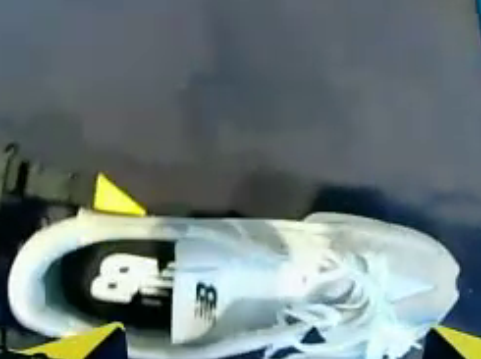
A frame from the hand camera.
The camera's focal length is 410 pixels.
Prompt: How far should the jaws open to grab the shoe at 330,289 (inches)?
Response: It measures about 3 inches.

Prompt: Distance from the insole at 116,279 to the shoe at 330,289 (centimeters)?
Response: I'd say 13 centimeters.

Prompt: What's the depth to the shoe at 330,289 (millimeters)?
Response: 223 millimeters from the camera.

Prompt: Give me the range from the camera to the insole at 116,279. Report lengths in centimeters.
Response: Estimated at 23 centimeters.

